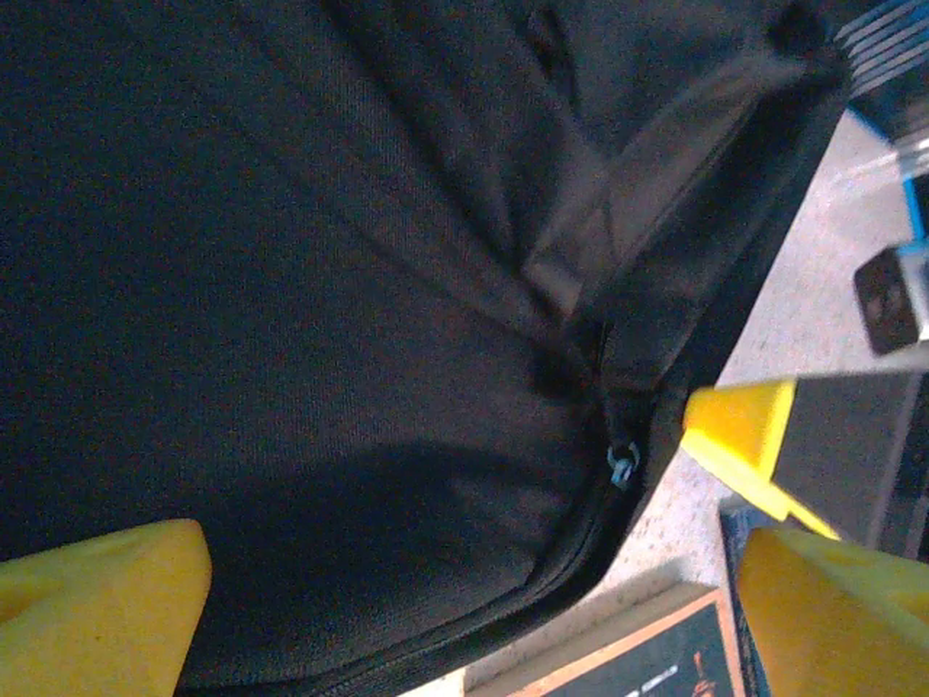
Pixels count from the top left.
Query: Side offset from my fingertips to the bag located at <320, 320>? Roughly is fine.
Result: Roughly 5cm to the left.
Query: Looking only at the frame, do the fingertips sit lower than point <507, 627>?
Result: No.
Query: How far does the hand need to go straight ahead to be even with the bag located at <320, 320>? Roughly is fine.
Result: Close to 9cm.
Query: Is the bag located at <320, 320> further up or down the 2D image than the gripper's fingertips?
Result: The bag located at <320, 320> is further up in the 2D image.
